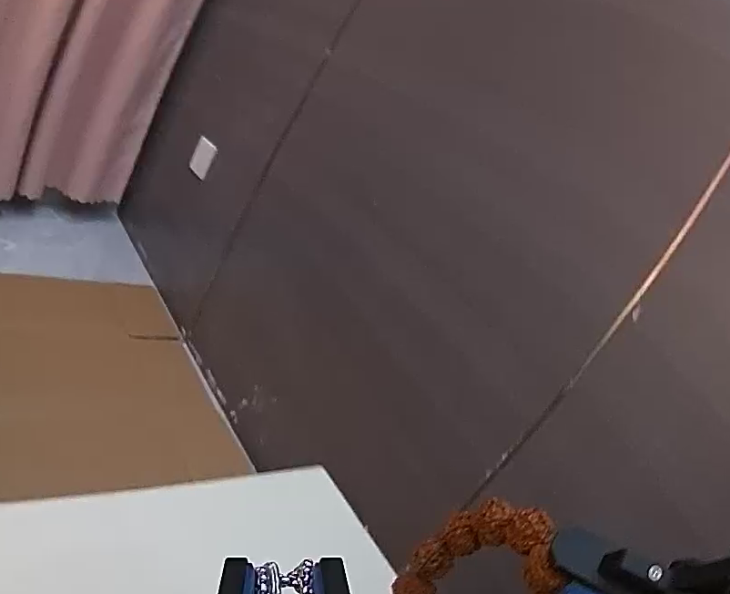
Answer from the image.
Of the two, the spot at column 185, row 389 and the spot at column 681, row 405, the one nearest the camera is the spot at column 681, row 405.
In the real scene, the spot at column 681, row 405 and the spot at column 532, row 282 are separated by 239 millimeters, point to point.
From the camera's viewpoint, the closer of the spot at column 532, row 282 and the spot at column 157, row 415 is the spot at column 532, row 282.
Measured from the camera, the farther of the spot at column 410, row 131 and the spot at column 620, row 359 is the spot at column 410, row 131.
Along the camera's viewing axis, the spot at column 195, row 312 is 1234 millimeters out.
The distance separating the spot at column 410, row 131 and the spot at column 157, row 415 is roughly 685 millimeters.
